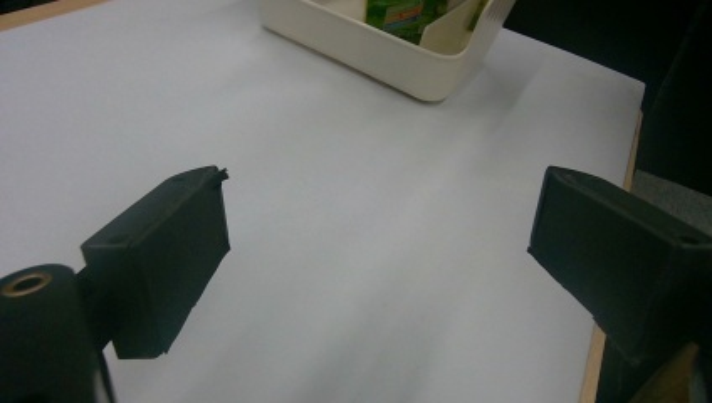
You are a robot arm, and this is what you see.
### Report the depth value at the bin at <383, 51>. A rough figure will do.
30 cm.

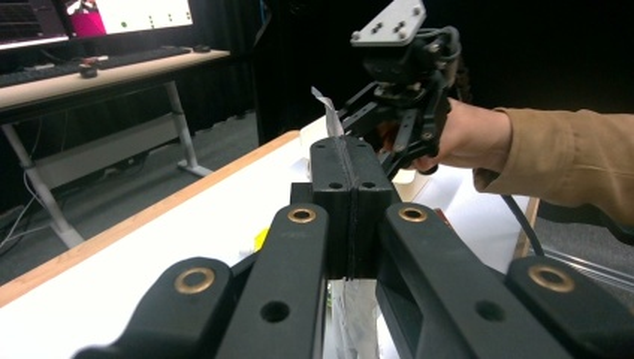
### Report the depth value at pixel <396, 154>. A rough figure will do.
24 cm.

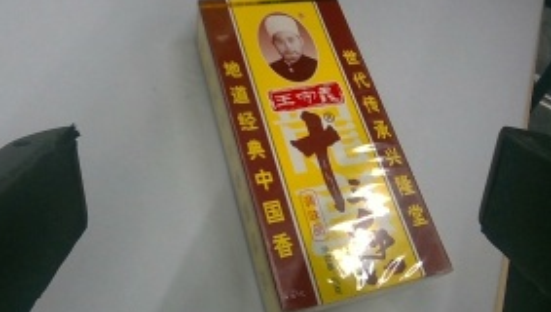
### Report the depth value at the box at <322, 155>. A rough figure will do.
14 cm.

